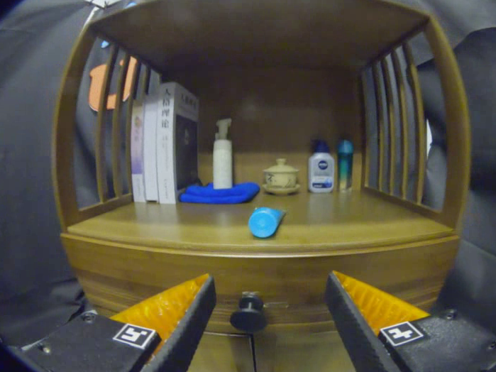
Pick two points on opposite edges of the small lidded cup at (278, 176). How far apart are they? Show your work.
Physical span ≈ 9.3 cm
Edge pixels: (263, 176), (298, 176)
Span in pixels = 298 − 263 = 35 px
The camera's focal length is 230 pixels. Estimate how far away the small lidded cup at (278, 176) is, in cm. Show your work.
Distance from the camera = focal length × physical span ÷ span in pixels = 230 × 9.3 ÷ 35 = 61.1 cm
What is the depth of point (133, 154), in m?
0.445
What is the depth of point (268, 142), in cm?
65.0
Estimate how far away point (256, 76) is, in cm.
56.4
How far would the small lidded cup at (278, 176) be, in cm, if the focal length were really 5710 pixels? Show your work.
Distance from the camera = focal length × physical span ÷ span in pixels = 5710 × 9.3 ÷ 35 = 1517.2 cm
